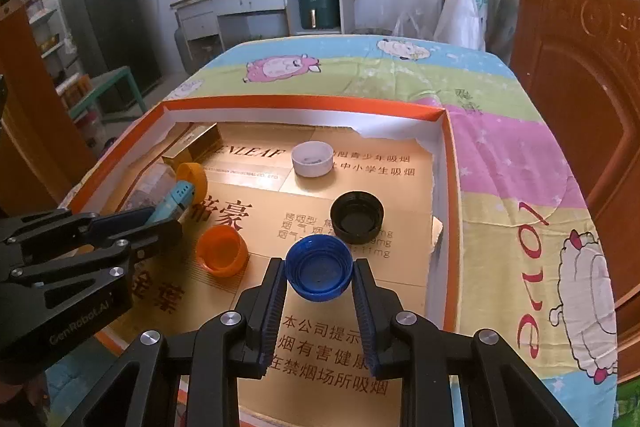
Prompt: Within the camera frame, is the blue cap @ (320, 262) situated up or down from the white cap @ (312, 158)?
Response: Down

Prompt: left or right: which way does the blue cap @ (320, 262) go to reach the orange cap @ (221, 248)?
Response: Left

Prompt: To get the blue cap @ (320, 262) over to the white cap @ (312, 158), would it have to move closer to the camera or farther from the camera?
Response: Farther

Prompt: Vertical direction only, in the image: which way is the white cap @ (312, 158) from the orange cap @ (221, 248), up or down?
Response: Up

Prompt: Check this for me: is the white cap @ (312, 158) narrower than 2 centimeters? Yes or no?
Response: No

